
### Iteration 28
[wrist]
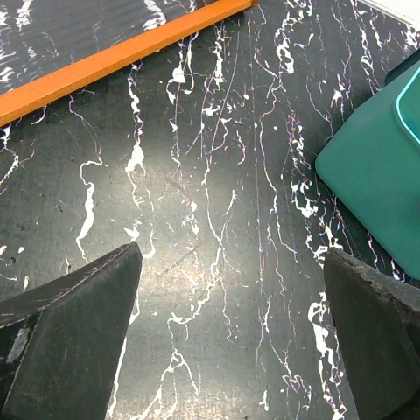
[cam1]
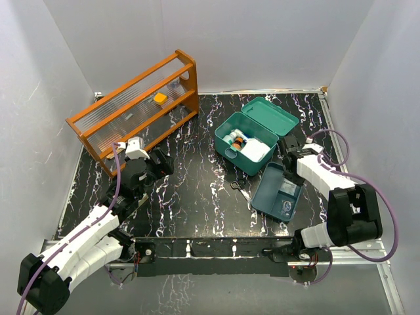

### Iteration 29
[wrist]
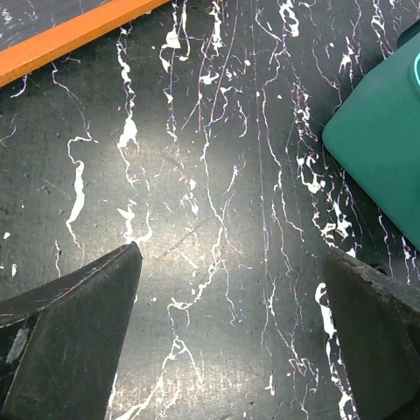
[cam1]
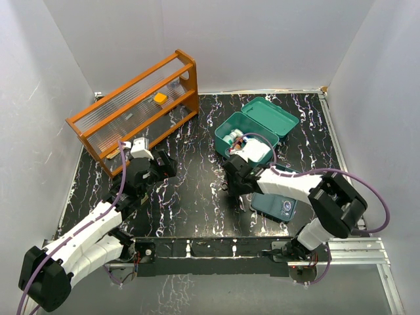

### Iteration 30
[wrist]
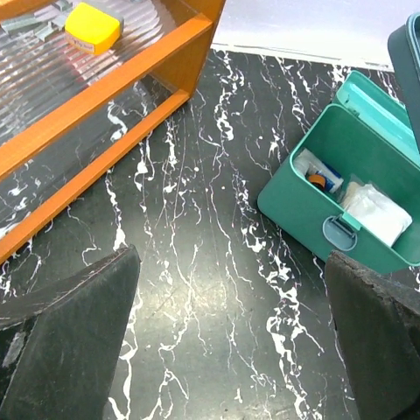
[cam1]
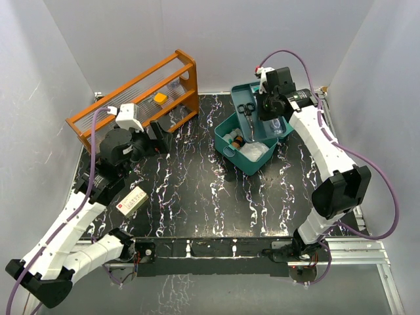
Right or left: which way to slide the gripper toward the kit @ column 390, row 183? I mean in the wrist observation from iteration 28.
My answer: right.

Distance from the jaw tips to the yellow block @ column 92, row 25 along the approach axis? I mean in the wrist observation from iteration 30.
280mm ahead.

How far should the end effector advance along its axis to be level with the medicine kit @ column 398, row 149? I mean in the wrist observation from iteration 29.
The medicine kit @ column 398, row 149 is 167mm ahead.

